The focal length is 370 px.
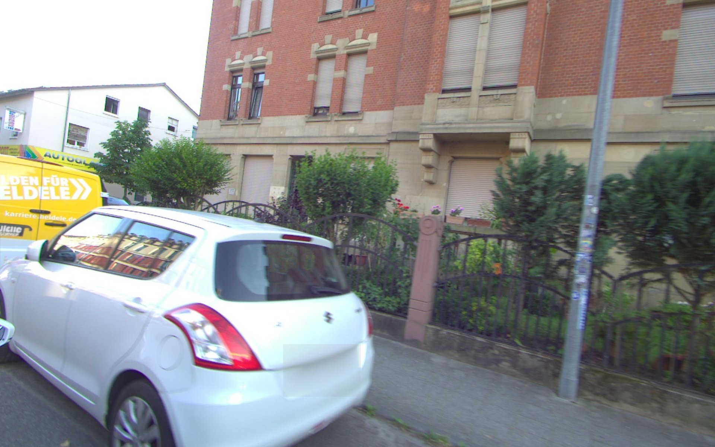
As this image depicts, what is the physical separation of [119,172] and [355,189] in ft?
91.9

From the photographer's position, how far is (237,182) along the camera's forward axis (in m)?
15.7

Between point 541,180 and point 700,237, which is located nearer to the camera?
point 700,237

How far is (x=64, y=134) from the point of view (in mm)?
27699

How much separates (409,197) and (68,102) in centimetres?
2979

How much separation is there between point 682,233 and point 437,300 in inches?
115

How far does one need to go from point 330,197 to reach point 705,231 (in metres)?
4.54

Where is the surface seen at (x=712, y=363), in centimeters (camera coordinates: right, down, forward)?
(360, 127, 374)

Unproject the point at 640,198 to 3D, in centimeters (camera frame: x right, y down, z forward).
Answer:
(299, -36, 390)

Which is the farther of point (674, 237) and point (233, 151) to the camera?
point (233, 151)

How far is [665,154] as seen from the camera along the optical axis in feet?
12.8

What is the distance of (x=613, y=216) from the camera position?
405 cm

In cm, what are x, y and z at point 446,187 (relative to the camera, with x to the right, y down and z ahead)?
(256, -129, 1079)

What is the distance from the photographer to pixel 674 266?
167 inches

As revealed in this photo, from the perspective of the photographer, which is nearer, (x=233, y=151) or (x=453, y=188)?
(x=453, y=188)

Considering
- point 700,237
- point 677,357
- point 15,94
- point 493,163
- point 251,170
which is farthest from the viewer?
point 15,94

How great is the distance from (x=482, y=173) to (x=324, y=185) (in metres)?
6.21

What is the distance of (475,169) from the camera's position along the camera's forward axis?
34.8 ft

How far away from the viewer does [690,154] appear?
3.88 metres

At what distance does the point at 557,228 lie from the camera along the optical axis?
4.37 metres

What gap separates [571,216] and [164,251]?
421 centimetres

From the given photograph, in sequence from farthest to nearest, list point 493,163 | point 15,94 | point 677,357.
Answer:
point 15,94
point 493,163
point 677,357

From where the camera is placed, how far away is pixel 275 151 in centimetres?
1470
